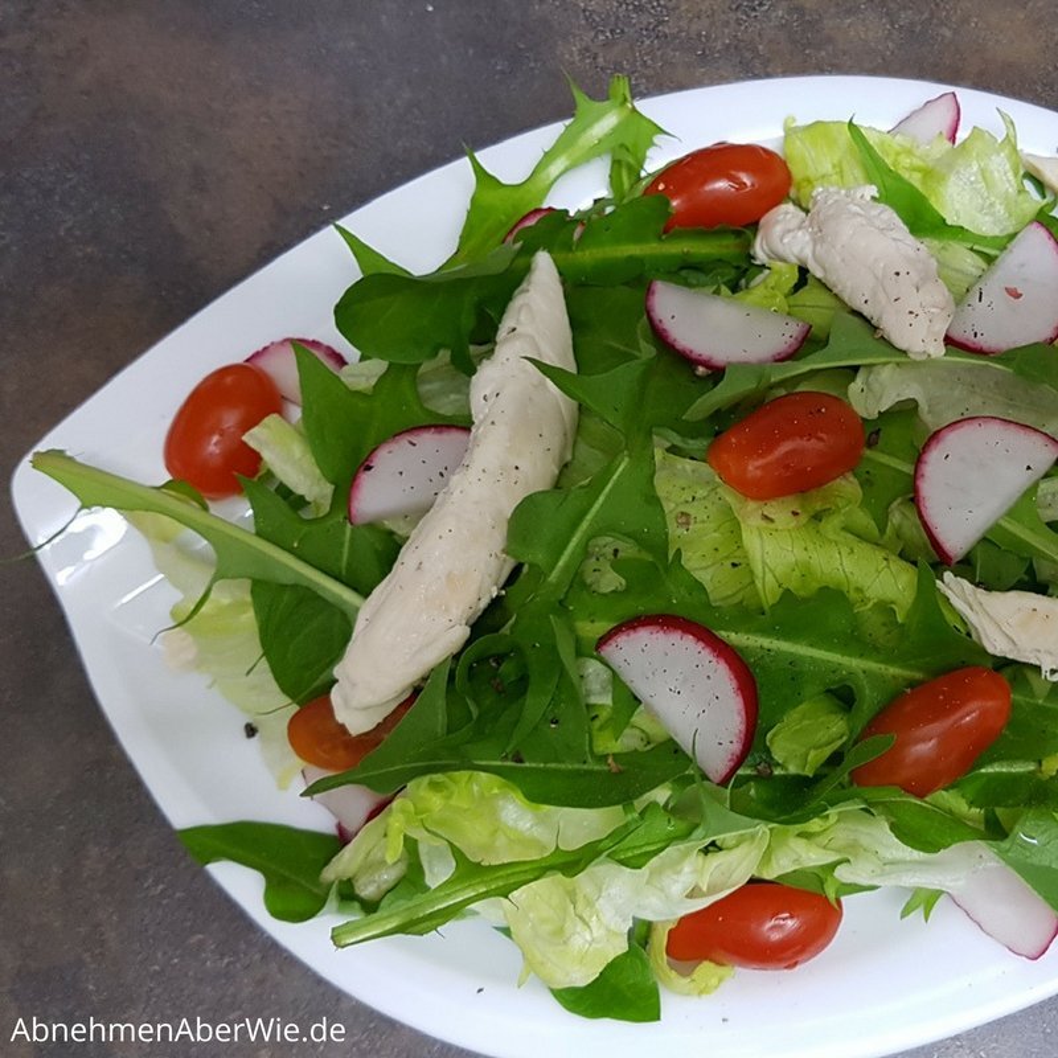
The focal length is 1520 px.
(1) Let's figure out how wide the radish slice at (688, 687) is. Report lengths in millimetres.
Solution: 18 millimetres
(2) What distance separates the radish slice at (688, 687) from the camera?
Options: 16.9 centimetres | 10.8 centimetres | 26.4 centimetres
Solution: 26.4 centimetres
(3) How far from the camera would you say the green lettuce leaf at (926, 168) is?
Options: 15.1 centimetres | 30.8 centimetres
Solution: 30.8 centimetres
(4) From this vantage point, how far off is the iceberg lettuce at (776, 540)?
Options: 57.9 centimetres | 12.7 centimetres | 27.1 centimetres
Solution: 27.1 centimetres
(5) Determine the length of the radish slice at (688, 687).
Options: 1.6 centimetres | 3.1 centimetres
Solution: 3.1 centimetres
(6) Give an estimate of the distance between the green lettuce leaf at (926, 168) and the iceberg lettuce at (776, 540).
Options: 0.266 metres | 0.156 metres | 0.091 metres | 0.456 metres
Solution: 0.091 metres
